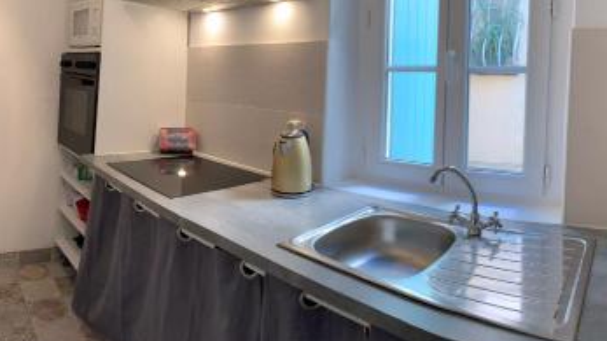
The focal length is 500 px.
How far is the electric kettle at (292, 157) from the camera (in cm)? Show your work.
Edges: (292, 119), (292, 195)
Physical span ≈ 28.3 cm
Span in pixels = 195 - 119 = 76 px
Depth = focal length · physical span / span in pixels = 500 · 28.3 / 76 = 186.2 cm
